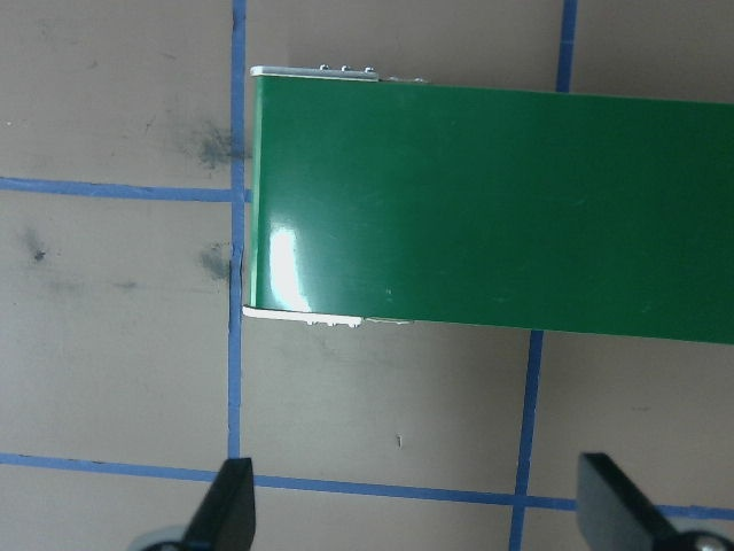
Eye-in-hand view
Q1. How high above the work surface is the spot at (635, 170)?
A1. 6.9 cm

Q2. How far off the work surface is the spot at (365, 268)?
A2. 7.1 cm

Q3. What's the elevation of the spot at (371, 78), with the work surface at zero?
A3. 6.7 cm

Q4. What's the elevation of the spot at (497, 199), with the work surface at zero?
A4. 6.9 cm

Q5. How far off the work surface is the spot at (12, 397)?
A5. 0.0 cm

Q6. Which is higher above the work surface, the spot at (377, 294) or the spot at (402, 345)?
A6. the spot at (377, 294)

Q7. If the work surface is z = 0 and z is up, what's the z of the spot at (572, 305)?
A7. 7.1 cm

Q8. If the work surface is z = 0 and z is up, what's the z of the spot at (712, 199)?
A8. 6.7 cm

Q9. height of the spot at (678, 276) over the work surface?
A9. 6.9 cm

